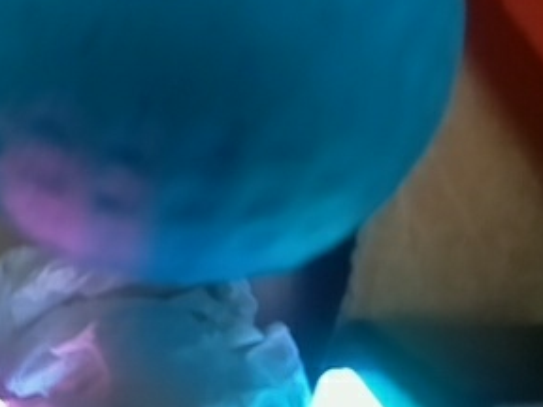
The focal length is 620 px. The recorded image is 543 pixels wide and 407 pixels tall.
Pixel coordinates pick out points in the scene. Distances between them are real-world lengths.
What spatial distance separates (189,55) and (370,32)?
1.1 centimetres

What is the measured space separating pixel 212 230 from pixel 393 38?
0.61 inches

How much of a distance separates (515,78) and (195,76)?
0.170ft

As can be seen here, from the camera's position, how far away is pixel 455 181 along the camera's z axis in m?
0.074

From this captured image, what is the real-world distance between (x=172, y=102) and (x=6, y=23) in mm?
10

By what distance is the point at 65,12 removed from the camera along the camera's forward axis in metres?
0.032

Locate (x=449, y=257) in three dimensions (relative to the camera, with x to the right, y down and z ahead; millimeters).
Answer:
(20, 6, 75)

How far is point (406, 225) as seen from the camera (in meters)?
0.072

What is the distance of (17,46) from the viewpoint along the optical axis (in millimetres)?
33

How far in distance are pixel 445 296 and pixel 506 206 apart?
0.041 ft

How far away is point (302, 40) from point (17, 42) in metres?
0.016

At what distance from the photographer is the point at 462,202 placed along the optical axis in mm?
75

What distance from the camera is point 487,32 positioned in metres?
0.072

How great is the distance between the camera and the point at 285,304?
0.068 meters

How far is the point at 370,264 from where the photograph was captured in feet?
0.233

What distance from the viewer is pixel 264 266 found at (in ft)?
0.140

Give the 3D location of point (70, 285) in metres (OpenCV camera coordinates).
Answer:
(-0.019, 0.008, 0.060)

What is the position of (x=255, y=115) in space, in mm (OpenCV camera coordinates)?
(-1, -5, 36)
